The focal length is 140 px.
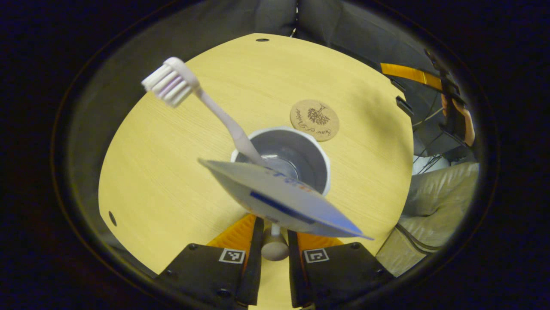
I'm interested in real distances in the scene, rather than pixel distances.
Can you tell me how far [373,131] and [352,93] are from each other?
4.53 inches

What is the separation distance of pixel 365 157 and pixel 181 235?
1.244 ft

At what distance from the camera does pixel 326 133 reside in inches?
8.48

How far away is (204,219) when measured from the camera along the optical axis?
0.178 metres

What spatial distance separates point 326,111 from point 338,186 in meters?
0.150

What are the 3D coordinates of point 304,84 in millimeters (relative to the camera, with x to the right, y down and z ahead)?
(62, -173, 249)

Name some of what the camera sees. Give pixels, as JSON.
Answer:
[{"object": "single white round cup", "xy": [319, 148]}]

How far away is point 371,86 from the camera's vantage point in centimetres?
27.2

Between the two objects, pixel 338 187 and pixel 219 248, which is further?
pixel 338 187

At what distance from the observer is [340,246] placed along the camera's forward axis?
0.211 feet

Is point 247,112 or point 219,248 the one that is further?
point 247,112

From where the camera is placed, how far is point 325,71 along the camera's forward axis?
27.2cm

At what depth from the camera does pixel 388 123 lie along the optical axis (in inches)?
9.25

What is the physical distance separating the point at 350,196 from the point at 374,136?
145 mm

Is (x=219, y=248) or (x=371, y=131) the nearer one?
(x=219, y=248)

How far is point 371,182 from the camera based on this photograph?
0.196 metres

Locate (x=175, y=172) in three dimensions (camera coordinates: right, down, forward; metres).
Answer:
(-0.184, 0.035, 0.203)

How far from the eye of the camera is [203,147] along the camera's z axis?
21.7 centimetres
